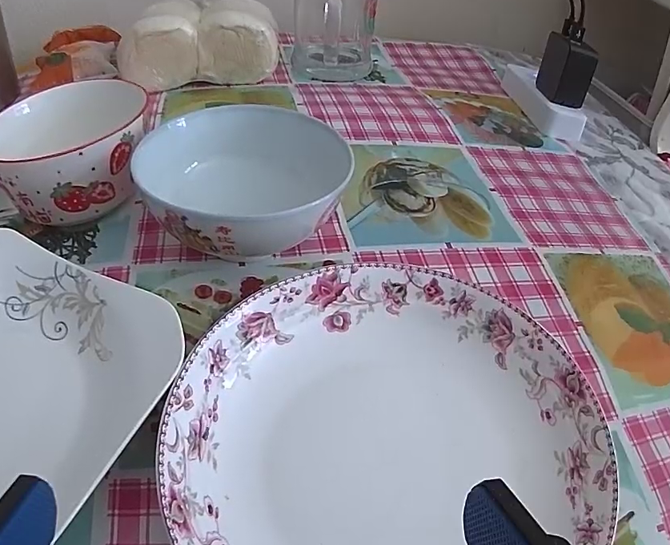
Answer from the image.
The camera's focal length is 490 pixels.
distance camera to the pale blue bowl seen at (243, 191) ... 266 mm.
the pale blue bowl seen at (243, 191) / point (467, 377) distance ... 152 mm.
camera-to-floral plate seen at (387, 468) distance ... 182 mm.
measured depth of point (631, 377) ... 235 mm.
